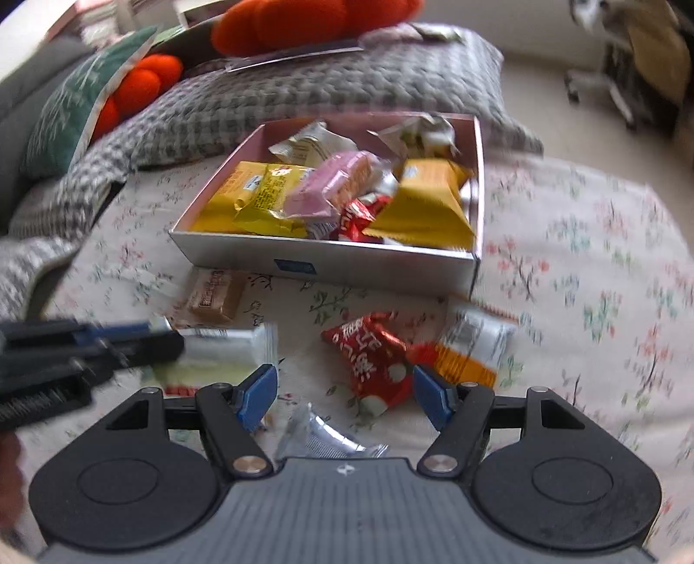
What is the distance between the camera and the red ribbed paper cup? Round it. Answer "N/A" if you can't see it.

N/A

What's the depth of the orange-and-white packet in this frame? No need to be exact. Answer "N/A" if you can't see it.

182 millimetres

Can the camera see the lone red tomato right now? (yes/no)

no

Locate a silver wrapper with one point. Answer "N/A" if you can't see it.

(325, 438)

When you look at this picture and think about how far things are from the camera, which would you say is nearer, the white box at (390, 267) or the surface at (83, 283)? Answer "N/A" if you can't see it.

the white box at (390, 267)

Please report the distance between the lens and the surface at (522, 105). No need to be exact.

1035 millimetres

